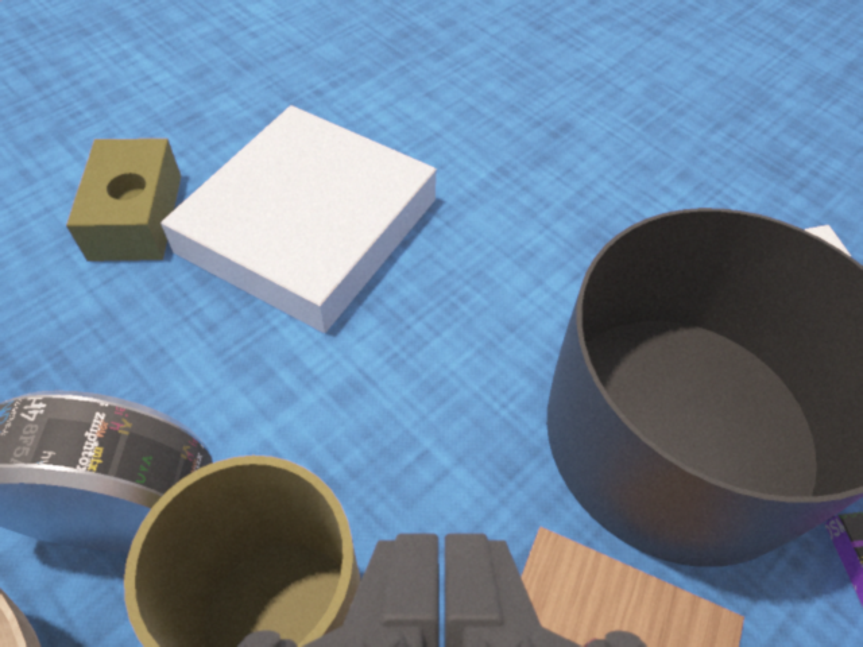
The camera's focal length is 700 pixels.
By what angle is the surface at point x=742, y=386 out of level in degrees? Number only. 0
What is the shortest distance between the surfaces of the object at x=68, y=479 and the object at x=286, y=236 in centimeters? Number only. 9
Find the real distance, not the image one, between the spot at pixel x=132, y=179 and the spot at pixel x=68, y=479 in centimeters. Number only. 21
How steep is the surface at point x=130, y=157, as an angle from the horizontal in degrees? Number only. 0
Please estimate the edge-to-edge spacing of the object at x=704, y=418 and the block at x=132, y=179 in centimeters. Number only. 22
